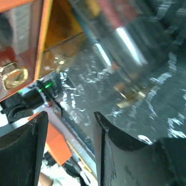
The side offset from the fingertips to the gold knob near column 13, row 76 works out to 5 cm to the left.
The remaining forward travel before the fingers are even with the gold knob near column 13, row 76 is 4 cm.
